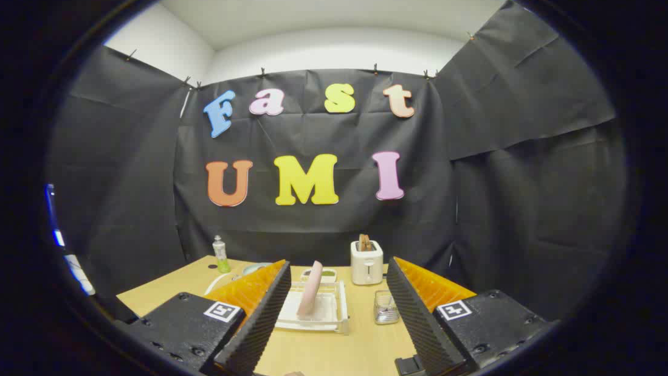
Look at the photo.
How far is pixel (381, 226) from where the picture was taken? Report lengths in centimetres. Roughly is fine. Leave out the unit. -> 109
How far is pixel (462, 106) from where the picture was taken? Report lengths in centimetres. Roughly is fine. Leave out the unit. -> 88
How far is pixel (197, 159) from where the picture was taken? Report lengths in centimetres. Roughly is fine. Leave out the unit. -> 104
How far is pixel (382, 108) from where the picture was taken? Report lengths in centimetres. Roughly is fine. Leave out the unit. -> 113
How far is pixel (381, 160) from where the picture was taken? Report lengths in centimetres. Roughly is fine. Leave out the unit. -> 111
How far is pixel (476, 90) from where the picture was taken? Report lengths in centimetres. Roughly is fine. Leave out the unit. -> 72
